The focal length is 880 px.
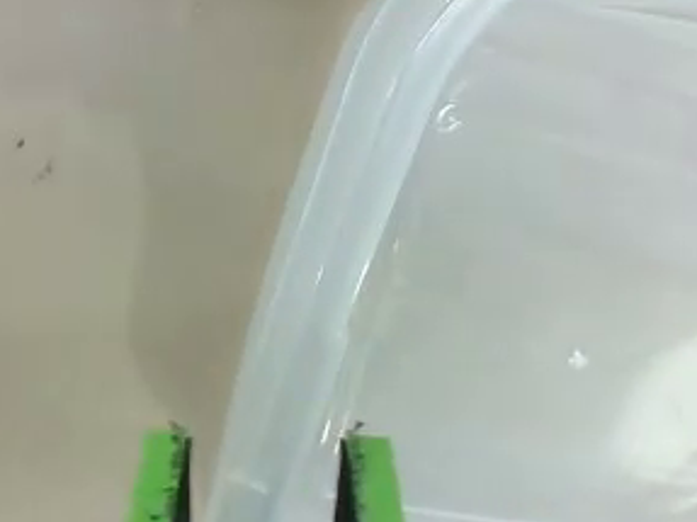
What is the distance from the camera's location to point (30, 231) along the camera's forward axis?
191mm

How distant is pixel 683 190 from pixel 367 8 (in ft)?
0.320

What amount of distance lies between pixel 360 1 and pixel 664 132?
85 millimetres

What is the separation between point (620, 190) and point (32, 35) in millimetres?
146

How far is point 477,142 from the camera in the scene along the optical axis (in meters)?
0.205

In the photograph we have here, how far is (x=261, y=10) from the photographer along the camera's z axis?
18.4 cm

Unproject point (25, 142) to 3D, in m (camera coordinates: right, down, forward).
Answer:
(-0.070, -0.027, 0.183)

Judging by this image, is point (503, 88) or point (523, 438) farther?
point (523, 438)

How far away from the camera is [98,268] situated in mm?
198

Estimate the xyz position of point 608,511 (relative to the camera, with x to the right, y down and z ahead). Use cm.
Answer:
(8.3, 7.7, 26.1)

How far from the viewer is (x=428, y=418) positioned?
0.234 metres

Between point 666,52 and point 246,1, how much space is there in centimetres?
10.3

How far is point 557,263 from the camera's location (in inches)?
8.80

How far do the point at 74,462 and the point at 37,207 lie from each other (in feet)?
0.231

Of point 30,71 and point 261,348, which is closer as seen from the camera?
point 30,71

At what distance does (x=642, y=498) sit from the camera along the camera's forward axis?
0.262 metres

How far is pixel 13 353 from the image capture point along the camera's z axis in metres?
0.201

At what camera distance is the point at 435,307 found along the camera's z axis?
221 millimetres

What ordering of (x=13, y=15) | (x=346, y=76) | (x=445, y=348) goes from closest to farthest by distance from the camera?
(x=13, y=15)
(x=346, y=76)
(x=445, y=348)

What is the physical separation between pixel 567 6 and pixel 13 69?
0.125 m

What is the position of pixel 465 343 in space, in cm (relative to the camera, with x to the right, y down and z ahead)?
(3.1, 2.1, 22.7)

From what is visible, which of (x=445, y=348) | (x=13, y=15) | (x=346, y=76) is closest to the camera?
(x=13, y=15)
